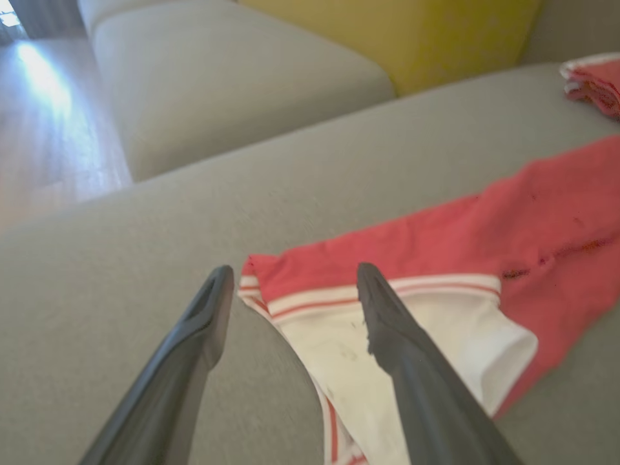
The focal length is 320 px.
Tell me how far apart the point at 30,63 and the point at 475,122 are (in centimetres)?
283.0

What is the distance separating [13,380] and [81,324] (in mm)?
59

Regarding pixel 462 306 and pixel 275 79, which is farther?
pixel 275 79

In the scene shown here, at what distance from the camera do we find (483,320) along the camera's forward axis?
206 mm

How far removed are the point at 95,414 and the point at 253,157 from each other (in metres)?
0.308

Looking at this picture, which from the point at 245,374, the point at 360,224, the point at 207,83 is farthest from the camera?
the point at 207,83

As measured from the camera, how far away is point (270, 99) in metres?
0.591

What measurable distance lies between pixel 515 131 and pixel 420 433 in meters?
0.444

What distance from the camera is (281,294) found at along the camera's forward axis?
0.223 m

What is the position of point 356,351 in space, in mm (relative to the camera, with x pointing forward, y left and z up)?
(207, -31, -79)

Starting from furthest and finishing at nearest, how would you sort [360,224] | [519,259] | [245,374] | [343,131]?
[343,131], [360,224], [519,259], [245,374]

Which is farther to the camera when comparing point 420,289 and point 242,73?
point 242,73

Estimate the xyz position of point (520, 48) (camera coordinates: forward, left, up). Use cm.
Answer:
(75.8, -49.1, 43.0)

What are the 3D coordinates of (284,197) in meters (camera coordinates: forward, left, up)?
(0.334, 0.027, 0.036)

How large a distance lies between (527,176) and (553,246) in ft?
0.247

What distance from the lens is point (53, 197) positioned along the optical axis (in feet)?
3.218

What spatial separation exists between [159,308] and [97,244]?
0.121 metres

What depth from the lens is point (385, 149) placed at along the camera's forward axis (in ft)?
1.273

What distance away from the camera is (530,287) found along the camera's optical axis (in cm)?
23.8

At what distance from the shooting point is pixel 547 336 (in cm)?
21.2

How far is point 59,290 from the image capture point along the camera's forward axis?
268 millimetres

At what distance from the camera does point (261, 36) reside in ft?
2.675

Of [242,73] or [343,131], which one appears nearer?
[343,131]
